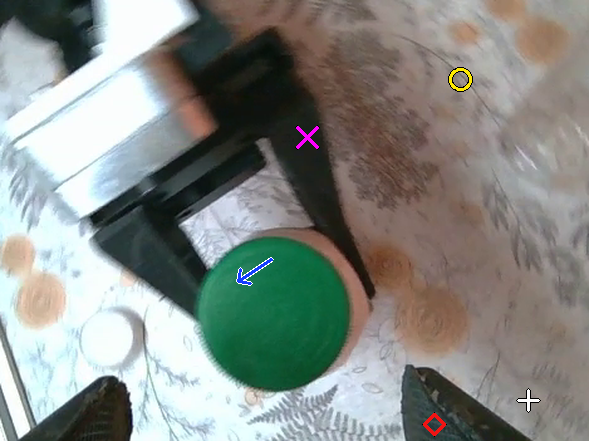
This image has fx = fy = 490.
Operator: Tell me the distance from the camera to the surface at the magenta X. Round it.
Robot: 17 centimetres
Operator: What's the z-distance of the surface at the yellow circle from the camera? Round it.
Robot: 36 centimetres
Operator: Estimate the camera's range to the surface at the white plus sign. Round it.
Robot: 30 centimetres
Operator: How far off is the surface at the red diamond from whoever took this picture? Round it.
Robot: 8 centimetres
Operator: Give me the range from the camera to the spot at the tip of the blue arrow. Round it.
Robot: 12 centimetres
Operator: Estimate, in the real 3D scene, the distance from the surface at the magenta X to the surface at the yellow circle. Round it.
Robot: 24 centimetres
